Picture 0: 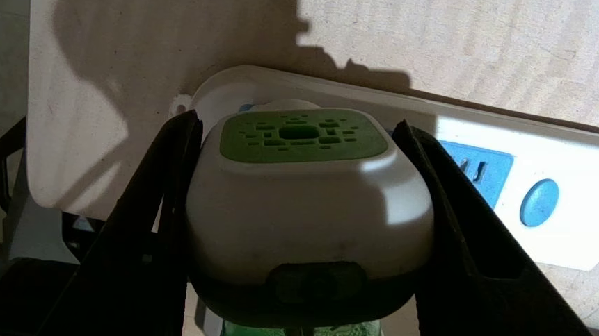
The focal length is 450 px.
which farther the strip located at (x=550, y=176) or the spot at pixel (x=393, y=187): the strip located at (x=550, y=176)
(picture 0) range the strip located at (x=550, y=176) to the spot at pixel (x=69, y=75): 199 millimetres
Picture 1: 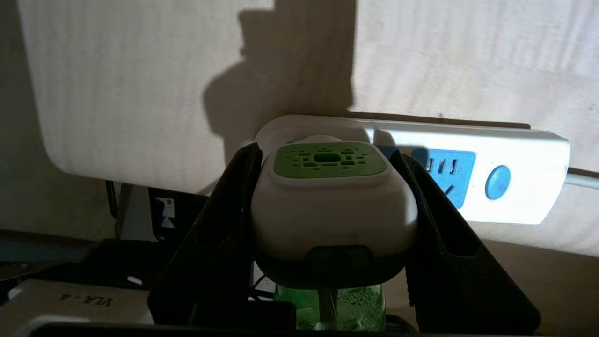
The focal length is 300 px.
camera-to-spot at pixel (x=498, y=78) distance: 181 millimetres
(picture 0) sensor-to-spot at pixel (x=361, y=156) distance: 89 millimetres
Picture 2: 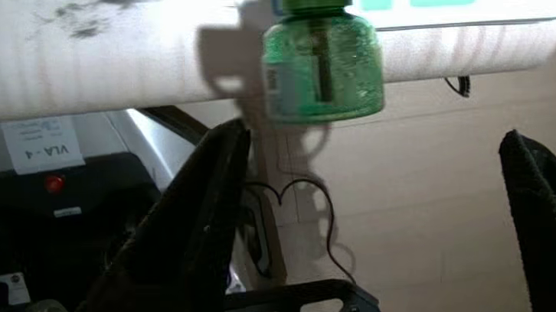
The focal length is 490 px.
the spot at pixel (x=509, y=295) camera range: 1189 millimetres
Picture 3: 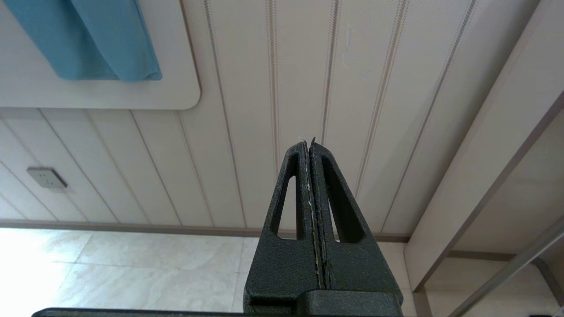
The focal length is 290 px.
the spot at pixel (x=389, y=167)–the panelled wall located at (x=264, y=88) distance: 413 millimetres
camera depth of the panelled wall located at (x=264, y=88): 662 millimetres
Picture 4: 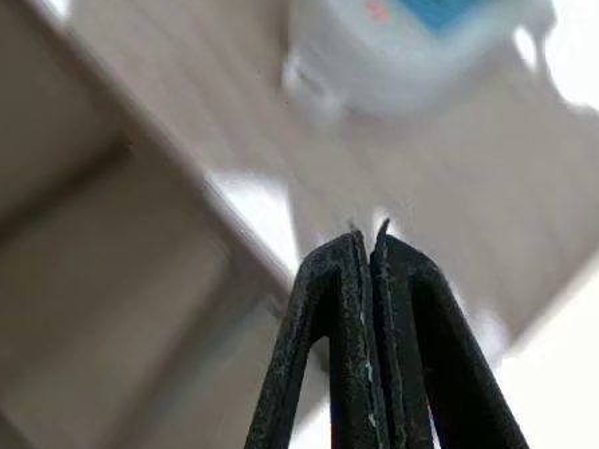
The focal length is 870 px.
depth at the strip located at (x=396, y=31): 223 millimetres
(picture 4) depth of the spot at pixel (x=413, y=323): 106 millimetres
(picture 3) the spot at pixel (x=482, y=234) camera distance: 893 millimetres
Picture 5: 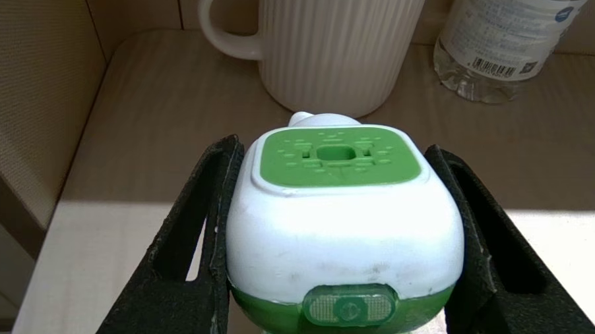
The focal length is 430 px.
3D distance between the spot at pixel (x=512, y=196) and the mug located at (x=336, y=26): 142 millimetres
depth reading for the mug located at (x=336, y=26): 221 millimetres
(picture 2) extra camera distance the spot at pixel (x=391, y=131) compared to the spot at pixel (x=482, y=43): 798 millimetres
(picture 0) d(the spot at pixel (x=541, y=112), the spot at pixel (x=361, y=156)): 136 millimetres
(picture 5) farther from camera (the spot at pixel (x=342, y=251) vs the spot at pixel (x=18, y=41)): the spot at pixel (x=18, y=41)
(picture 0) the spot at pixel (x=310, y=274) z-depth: 81 millimetres
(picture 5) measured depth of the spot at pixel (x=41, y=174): 203 millimetres
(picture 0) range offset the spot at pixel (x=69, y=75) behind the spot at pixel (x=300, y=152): 91 millimetres
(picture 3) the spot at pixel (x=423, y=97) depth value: 648 millimetres
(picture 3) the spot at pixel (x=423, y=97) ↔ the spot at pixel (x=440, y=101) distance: 44 millimetres
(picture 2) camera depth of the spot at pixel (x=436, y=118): 1063 millimetres
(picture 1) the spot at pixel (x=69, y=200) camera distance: 1210 millimetres
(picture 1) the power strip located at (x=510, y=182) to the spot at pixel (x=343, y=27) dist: 136 millimetres
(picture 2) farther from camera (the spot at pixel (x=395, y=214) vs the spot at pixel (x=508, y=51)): the spot at pixel (x=395, y=214)
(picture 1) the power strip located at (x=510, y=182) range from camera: 178 millimetres
